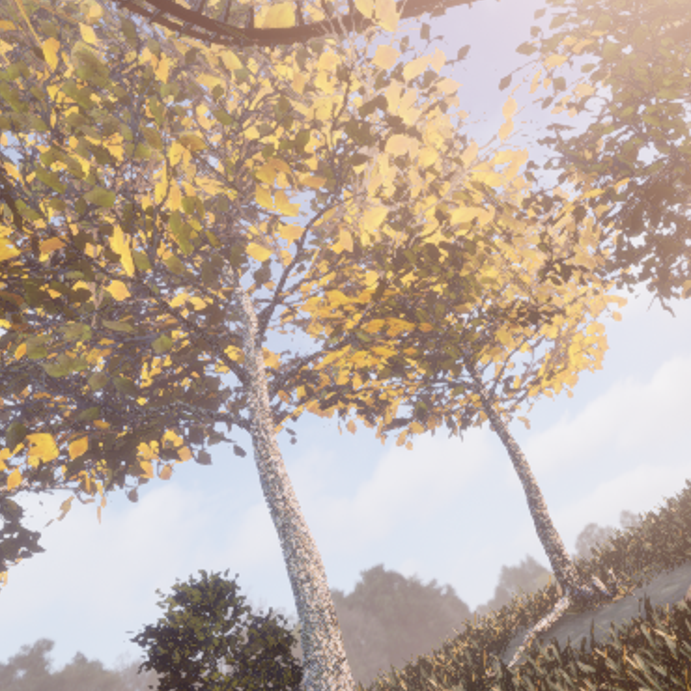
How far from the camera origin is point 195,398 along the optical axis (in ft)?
97.8

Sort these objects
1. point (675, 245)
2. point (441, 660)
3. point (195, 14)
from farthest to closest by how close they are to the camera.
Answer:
point (441, 660)
point (675, 245)
point (195, 14)

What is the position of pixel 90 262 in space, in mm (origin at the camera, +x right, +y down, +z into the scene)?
(-7977, -2827, 19436)

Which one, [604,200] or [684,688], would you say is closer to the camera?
[684,688]

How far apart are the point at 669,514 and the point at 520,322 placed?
36.5 feet

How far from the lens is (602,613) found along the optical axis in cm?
2072

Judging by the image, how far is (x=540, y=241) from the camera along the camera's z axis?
23.0 metres

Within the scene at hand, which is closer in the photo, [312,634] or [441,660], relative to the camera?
[312,634]

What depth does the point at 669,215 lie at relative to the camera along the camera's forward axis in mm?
16684

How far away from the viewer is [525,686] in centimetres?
1634

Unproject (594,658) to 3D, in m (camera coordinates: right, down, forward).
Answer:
(6.23, 7.51, 15.69)

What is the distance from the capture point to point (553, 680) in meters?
16.0

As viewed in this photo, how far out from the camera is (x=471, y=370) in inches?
1071

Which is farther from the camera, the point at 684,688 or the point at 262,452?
the point at 262,452

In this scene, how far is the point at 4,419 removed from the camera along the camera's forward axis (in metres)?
37.1

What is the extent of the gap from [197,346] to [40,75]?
496 inches

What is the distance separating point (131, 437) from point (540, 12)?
84.3 ft

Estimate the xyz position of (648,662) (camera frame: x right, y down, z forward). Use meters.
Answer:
(6.37, 6.42, 13.14)

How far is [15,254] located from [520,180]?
66.6 feet

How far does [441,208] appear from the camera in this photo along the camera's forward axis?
79.0ft

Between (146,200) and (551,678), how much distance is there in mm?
18489

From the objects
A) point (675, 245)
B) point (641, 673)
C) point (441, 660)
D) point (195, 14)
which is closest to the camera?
point (641, 673)

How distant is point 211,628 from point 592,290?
18.1 m
